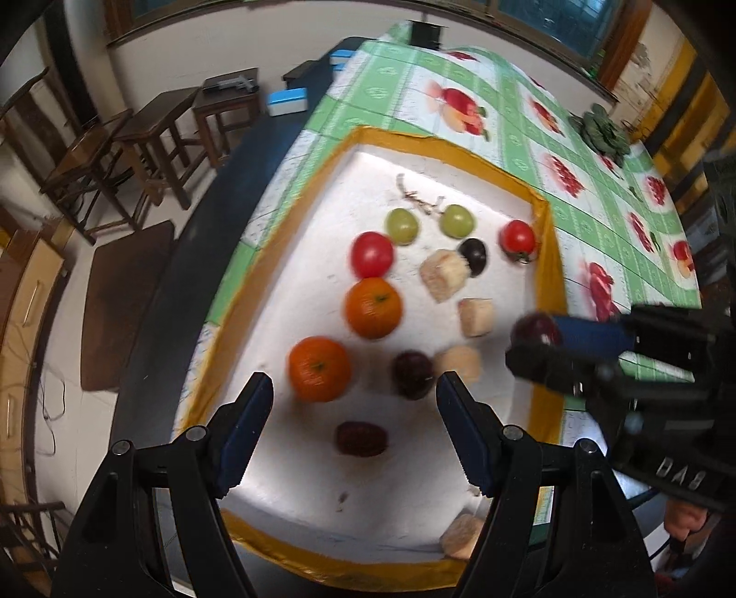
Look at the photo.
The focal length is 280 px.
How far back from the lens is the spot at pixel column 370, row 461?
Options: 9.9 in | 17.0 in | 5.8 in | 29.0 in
5.8 in
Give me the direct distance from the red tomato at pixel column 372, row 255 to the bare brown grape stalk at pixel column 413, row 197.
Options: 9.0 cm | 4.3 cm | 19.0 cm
9.0 cm
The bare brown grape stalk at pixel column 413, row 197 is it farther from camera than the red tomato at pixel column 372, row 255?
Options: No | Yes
Yes
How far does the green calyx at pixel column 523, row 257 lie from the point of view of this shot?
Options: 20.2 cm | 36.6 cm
20.2 cm
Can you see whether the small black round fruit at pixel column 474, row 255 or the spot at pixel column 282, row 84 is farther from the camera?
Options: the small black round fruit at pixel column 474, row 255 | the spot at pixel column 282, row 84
the spot at pixel column 282, row 84
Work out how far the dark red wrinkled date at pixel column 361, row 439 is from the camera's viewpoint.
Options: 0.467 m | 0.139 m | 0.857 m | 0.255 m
0.139 m
